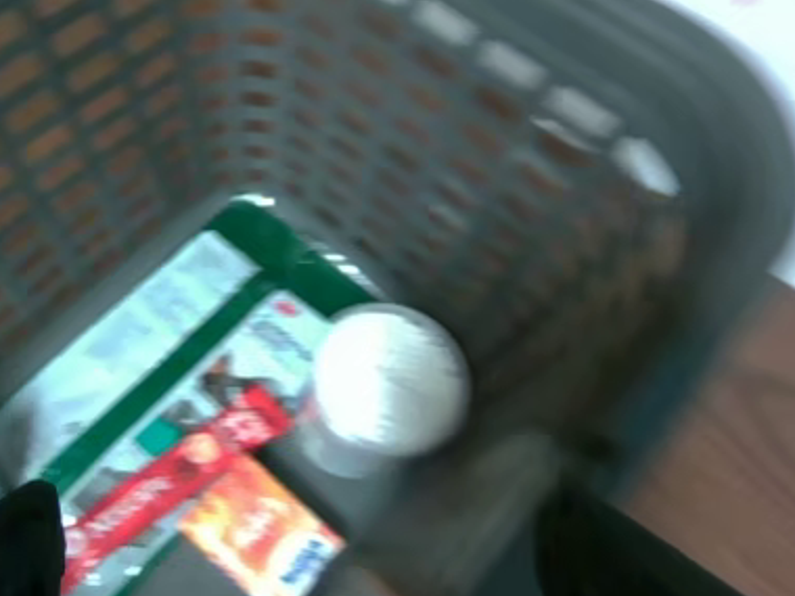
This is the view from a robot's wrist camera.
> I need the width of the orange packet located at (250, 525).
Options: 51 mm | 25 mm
51 mm
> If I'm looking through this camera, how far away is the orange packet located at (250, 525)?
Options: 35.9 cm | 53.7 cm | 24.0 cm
35.9 cm
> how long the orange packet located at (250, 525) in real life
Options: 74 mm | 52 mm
74 mm
